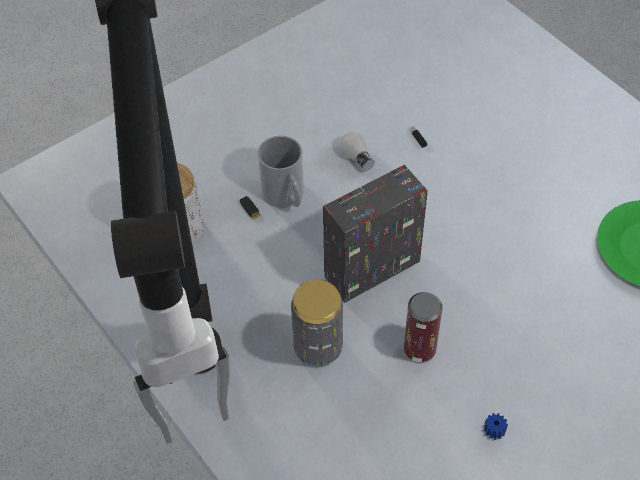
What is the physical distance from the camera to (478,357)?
170.1 centimetres

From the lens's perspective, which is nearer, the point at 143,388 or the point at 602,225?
the point at 143,388

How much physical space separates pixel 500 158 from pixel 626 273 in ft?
1.064

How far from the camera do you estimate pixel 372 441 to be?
1.618 meters

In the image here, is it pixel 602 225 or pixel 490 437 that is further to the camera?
pixel 602 225

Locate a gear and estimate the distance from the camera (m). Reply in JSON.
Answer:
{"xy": [495, 426], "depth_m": 1.605}

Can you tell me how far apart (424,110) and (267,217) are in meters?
0.388

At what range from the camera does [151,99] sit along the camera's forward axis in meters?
1.105

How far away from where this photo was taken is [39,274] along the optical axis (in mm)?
2855

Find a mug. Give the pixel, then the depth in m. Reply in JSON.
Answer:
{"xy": [281, 181], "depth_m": 1.825}

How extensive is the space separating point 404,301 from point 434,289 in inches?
2.24

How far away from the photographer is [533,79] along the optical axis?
2.062m

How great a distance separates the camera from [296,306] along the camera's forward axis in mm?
1594

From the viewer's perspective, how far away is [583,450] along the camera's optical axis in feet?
5.262

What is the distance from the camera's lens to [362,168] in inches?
76.25

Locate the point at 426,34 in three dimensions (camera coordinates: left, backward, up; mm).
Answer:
(-217, -2141, 418)

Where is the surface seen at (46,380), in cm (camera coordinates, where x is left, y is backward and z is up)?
(69.2, -266.4, -35.6)

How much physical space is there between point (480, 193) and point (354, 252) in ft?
1.144

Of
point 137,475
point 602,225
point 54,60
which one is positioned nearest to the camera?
point 602,225
